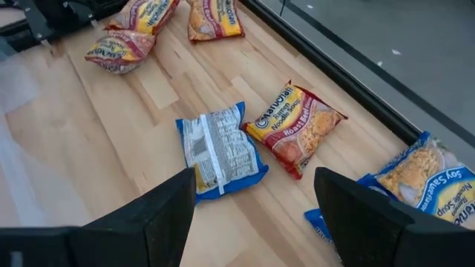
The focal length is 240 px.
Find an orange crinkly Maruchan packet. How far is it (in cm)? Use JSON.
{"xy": [299, 119], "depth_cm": 36.9}
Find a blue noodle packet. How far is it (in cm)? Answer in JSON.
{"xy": [221, 154], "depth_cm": 33.2}
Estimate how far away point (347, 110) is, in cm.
41.4
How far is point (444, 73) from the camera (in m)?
1.531
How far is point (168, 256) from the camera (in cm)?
7.4
